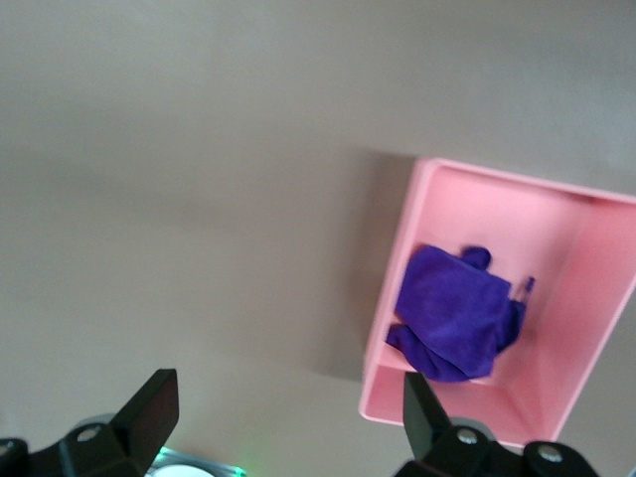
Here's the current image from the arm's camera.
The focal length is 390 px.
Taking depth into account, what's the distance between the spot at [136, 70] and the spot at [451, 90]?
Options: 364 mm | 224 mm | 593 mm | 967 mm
364 mm
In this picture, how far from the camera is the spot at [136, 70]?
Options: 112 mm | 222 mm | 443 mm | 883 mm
443 mm
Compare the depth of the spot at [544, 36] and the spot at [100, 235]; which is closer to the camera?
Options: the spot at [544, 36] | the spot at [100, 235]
the spot at [544, 36]
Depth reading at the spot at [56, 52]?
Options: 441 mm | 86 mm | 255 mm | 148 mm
441 mm
